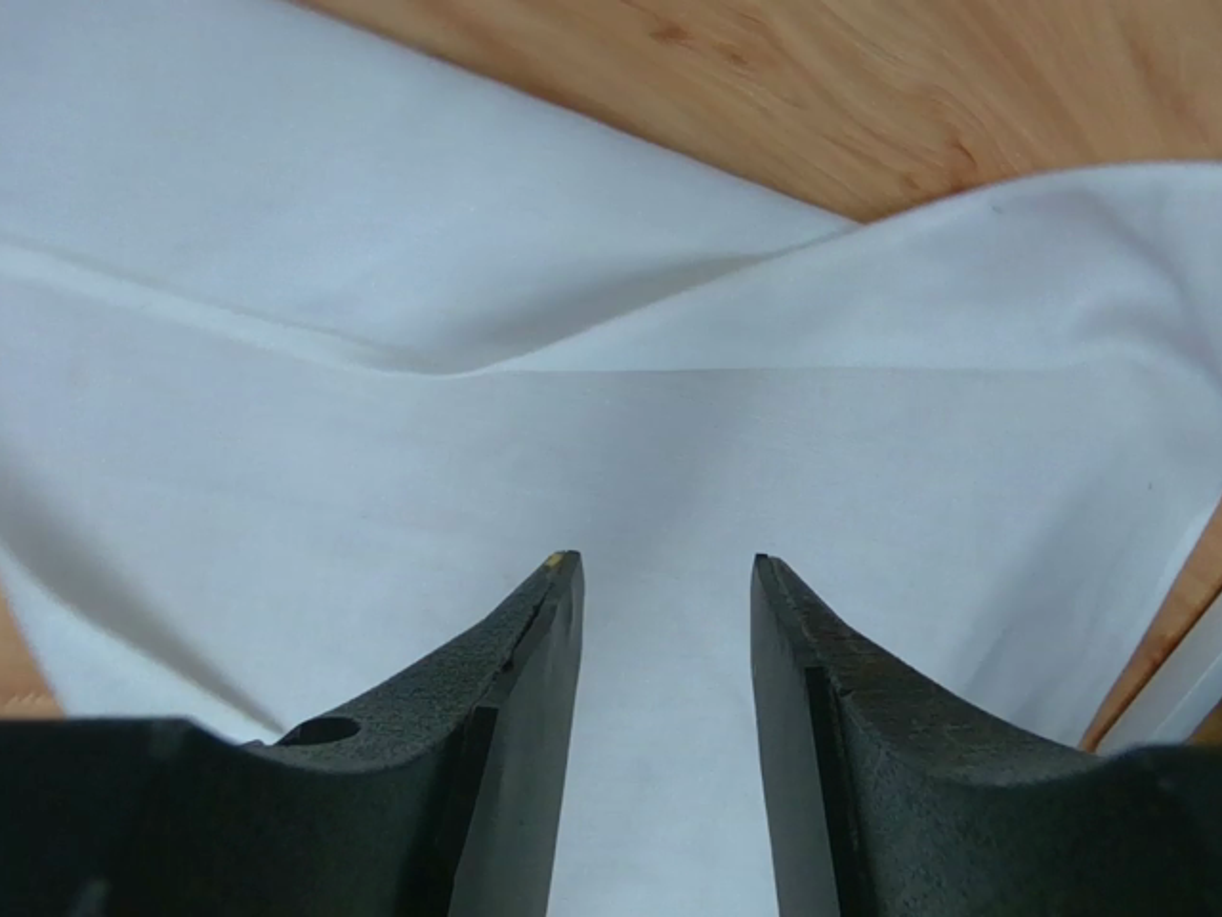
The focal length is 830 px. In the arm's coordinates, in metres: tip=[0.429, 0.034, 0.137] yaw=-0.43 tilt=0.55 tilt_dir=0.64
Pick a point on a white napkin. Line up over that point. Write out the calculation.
White napkin: at (373, 339)
Spot straight below the gripper: (554, 367)
Offset right in the image ≈ -0.054 m
Offset up in the image ≈ 0.013 m
Image right, in the arm's axes = (cos(yaw), sin(yaw)) = (cos(-0.43), sin(-0.43)) = (0.909, -0.417)
Image up, in the arm's axes = (-sin(yaw), cos(yaw)) = (0.417, 0.909)
Move = offset right × image right + offset up × image up = -0.054 × (0.909, -0.417) + 0.013 × (0.417, 0.909) = (-0.044, 0.034) m
Target = tip + move = (0.429, 0.034) + (-0.044, 0.034) = (0.385, 0.068) m
Distance to move = √((-0.044)² + 0.034²) = 0.056 m
Already lined up (within 0.02 m)? 0.056 ≥ 0.02, so no
